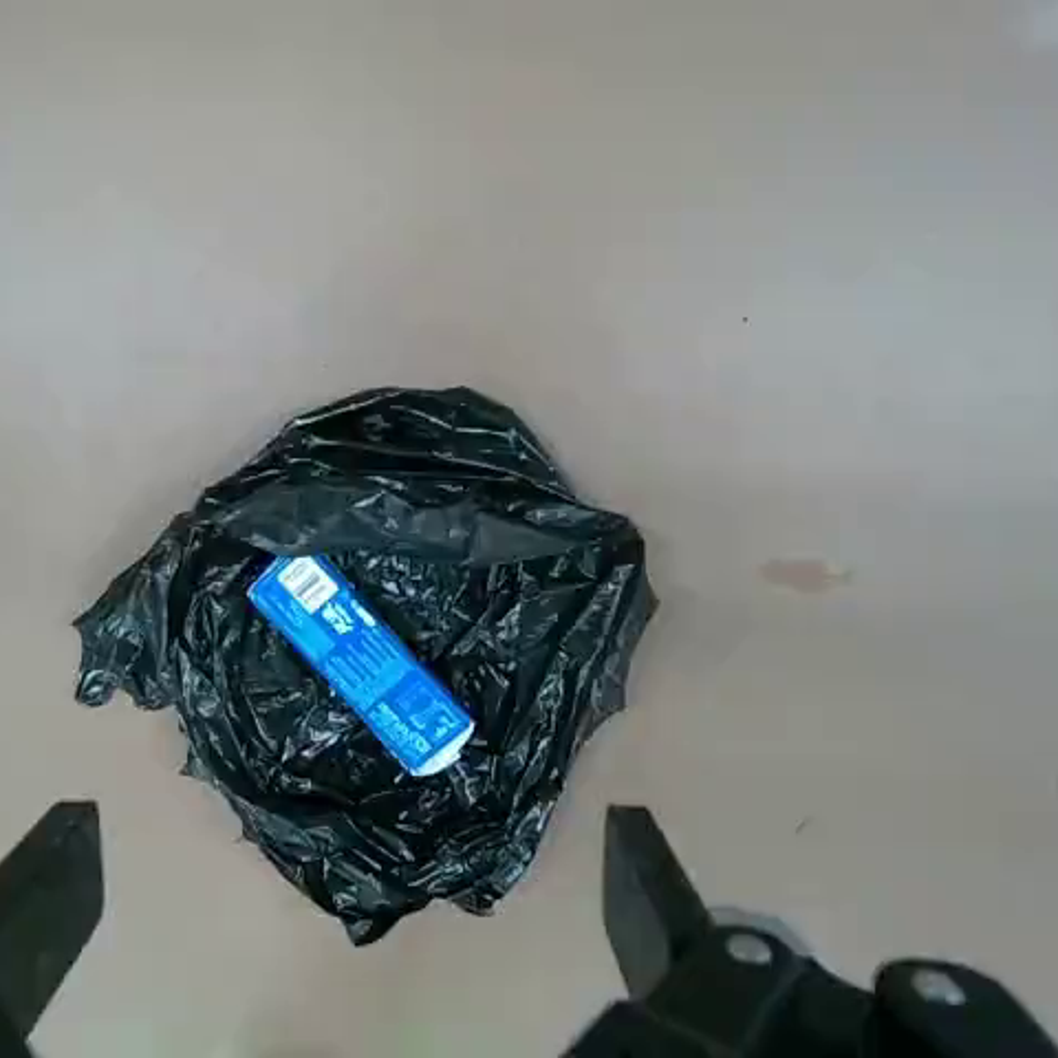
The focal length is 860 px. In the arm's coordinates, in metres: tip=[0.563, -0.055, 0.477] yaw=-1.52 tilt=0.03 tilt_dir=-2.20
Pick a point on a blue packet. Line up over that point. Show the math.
Blue packet: pixel (360, 664)
Spot straight below the gripper: (385, 542)
Error right in the image ≈ -0.019 m
Error up in the image ≈ -0.095 m
Image right, in the arm's axes = (cos(yaw), sin(yaw)) = (cos(-1.52), sin(-1.52)) = (0.051, -0.999)
Image up, in the arm's axes = (-sin(yaw), cos(yaw)) = (0.999, 0.051)
Move = error right × image right + error up × image up = -0.019 × (0.051, -0.999) + (-0.095) × (0.999, 0.051) = (-0.096, 0.014) m
Goal = tip + move = (0.563, -0.055) + (-0.096, 0.014) = (0.467, -0.041) m
Distance to move = √((-0.096)² + 0.014²) = 0.097 m
Already lined up (within 0.02 m)? 0.097 ≥ 0.02, so no
